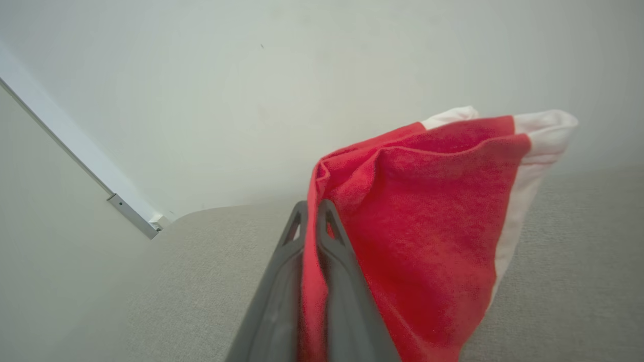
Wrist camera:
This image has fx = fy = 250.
greater camera distance (the spot at pixel (519, 96), the spot at pixel (341, 112))	The spot at pixel (341, 112).
greater camera distance (the spot at pixel (559, 12), the spot at pixel (501, 99))	The spot at pixel (501, 99).
greater camera distance (the spot at pixel (315, 35), the spot at pixel (424, 17))	The spot at pixel (315, 35).
depth to the spot at pixel (406, 39)	36.2 centimeters.
d(the spot at pixel (501, 99), the spot at pixel (424, 17))	16.7 centimeters.
real distance the spot at pixel (406, 39) to the spot at pixel (341, 112)	16.2 centimeters.
Euclidean distance the spot at pixel (519, 96) to the spot at pixel (559, 12)	10.9 centimeters.
